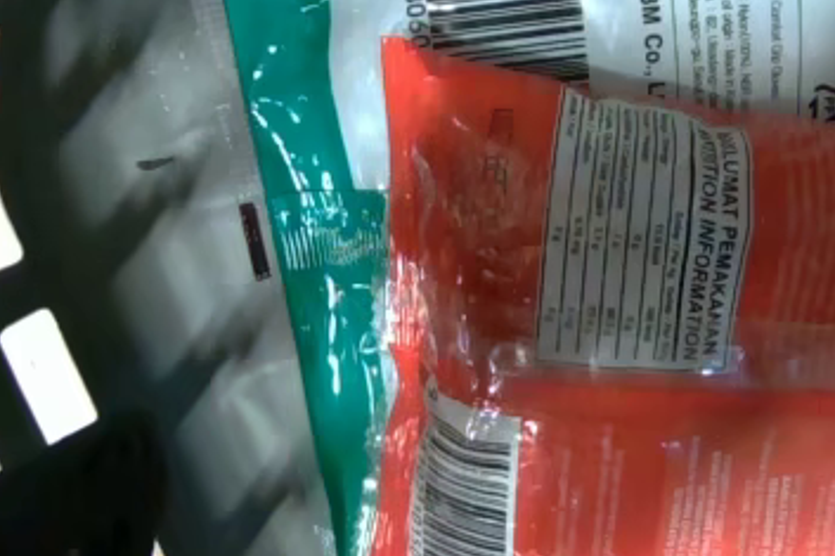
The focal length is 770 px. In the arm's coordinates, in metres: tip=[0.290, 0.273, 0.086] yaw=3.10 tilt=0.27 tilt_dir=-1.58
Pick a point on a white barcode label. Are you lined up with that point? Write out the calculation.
White barcode label: pixel (469, 448)
Going straight down, the gripper lands at: (515, 364)
Offset right in the picture ≈ -0.007 m
Offset up in the picture ≈ -0.017 m
Picture right, in the arm's axes = (cos(yaw), sin(yaw)) = (cos(3.10), sin(3.10)) = (-0.999, 0.042)
Picture up, in the arm's axes = (-sin(yaw), cos(yaw)) = (-0.042, -0.999)
Move = offset right × picture right + offset up × picture up = -0.007 × (-0.999, 0.042) + (-0.017) × (-0.042, -0.999) = (0.008, 0.017) m
Target = tip + move = (0.290, 0.273) + (0.008, 0.017) = (0.298, 0.290) m
Distance to move = √(0.008² + 0.017²) = 0.019 m
Lined up (within 0.02 m)? 0.019 < 0.02, so yes
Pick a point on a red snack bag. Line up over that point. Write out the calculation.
Red snack bag: pixel (698, 285)
Going straight down, the gripper lands at: (515, 364)
Offset right in the picture ≈ 0.027 m
Offset up in the picture ≈ 0.014 m
Picture right, in the arm's axes = (cos(yaw), sin(yaw)) = (cos(3.10), sin(3.10)) = (-0.999, 0.042)
Picture up, in the arm's axes = (-sin(yaw), cos(yaw)) = (-0.042, -0.999)
Move = offset right × picture right + offset up × picture up = 0.027 × (-0.999, 0.042) + 0.014 × (-0.042, -0.999) = (-0.028, -0.013) m
Target = tip + move = (0.290, 0.273) + (-0.028, -0.013) = (0.262, 0.260) m
Distance to move = √((-0.028)² + (-0.013)²) = 0.031 m
Lined up before the move (within 0.02 m)? 0.031 ≥ 0.02, so no
